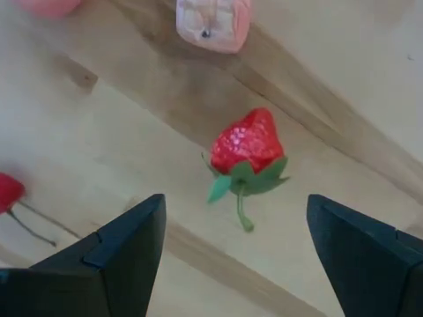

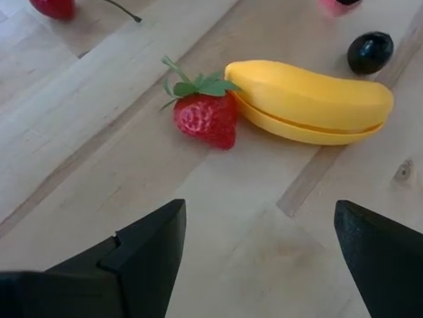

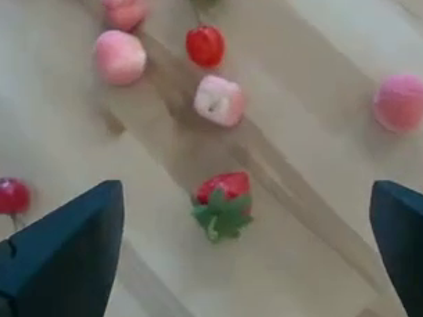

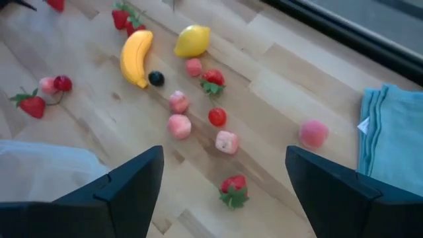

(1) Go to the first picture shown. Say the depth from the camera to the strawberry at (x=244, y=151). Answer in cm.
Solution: 11.3 cm
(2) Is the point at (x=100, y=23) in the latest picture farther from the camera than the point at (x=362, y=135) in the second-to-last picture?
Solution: Yep
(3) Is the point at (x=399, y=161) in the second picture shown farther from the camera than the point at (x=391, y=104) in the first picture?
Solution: Yep
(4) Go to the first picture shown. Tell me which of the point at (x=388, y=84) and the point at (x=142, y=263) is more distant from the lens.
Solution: The point at (x=388, y=84)
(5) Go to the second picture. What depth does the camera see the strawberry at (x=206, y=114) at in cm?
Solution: 13.4 cm
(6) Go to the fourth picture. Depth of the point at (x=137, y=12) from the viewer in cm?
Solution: 39.1 cm
